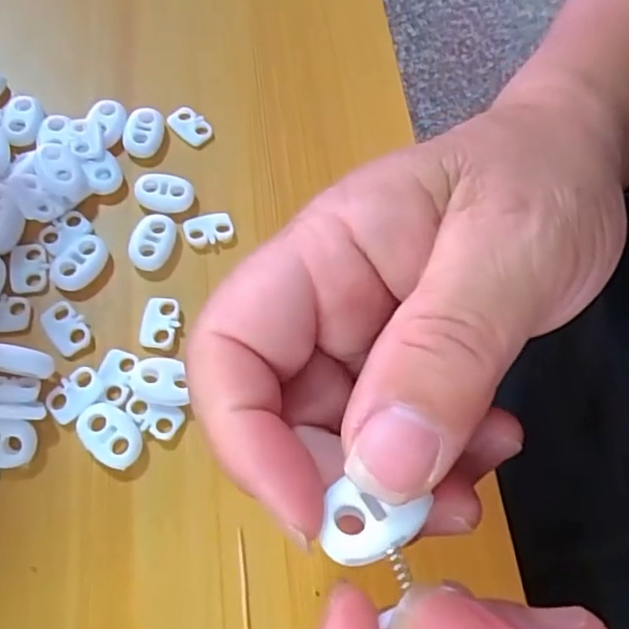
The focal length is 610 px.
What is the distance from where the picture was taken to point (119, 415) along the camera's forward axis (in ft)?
0.637

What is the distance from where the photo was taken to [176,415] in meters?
0.198

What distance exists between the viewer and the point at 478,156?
13.0 cm

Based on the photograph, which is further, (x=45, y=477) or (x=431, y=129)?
(x=431, y=129)

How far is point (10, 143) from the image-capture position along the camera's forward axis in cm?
22.5

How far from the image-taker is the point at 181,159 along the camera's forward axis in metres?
0.237

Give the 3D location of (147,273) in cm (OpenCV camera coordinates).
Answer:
(-6.1, -1.5, 21.7)

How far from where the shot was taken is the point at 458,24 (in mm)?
1065

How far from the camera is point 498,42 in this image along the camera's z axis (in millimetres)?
1059

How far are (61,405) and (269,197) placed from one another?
10.9 centimetres

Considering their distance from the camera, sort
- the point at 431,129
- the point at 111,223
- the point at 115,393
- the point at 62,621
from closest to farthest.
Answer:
the point at 62,621 → the point at 115,393 → the point at 111,223 → the point at 431,129

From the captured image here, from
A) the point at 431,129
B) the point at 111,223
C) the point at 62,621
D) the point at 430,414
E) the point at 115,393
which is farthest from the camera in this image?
the point at 431,129

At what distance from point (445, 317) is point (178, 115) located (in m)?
0.173

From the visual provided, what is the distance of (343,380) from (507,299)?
1.54 inches

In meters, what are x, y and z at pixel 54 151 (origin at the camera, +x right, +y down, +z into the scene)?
(-0.096, -0.060, 0.215)

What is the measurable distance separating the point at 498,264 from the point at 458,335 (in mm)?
16

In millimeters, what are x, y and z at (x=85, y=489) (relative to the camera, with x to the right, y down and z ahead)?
(-71, 53, 189)

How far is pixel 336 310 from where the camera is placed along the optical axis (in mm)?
126

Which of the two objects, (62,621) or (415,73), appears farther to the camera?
(415,73)

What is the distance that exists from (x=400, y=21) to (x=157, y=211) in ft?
3.182

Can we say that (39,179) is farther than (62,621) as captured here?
Yes

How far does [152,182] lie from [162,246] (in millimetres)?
27

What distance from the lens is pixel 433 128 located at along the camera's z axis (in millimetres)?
960
